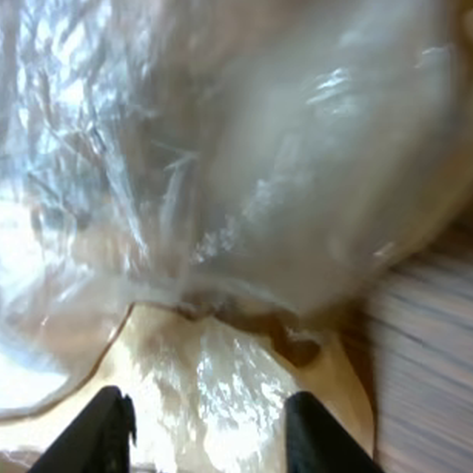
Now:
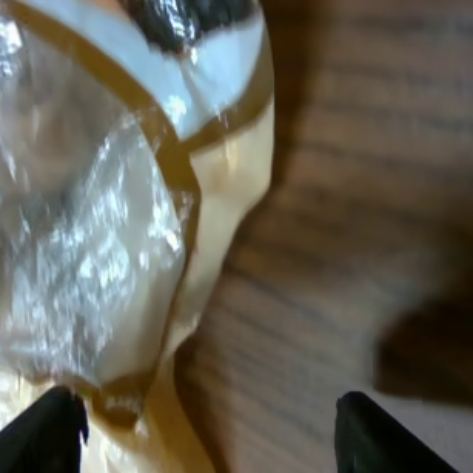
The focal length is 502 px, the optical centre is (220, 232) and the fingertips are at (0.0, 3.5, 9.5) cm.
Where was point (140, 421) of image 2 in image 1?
[323, 355]
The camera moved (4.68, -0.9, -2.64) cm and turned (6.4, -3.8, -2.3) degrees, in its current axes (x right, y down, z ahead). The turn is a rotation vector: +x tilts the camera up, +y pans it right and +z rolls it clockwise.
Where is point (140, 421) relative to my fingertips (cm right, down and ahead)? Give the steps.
In image 1: (323, 355)
Lens distortion: small
Corrected for the turn = (323, 355) rotated by (-6.4, 3.8, 2.3) degrees = (356, 424)
Parallax in x = 356 − 140 = 216 px
Pixels from centre = 356 − 220 = 136 px
Depth = (focal length × move right − pixels from centre × move ahead) ÷ parallax = (502 × 4.68 − 136 × (-2.64)) ÷ 216 = (2349.36 − (-359.04)) ÷ 216 = 2708.4 ÷ 216 = 12.5 cm
Right of the camera = (x − centre x) × depth ÷ focal length = (140 − 220) × 12.5 ÷ 502 = -2.0 cm
Down from the camera = (y − centre y) × depth ÷ focal length = (421 − 232) × 12.5 ÷ 502 = 4.7 cm
Offset = (right, down, depth) − fingertips = (-2.0, 4.7, 12.5) − (0.0, 3.5, 9.5) = (-2.0, 1.2, 3.0) cm
Between the fingers? no
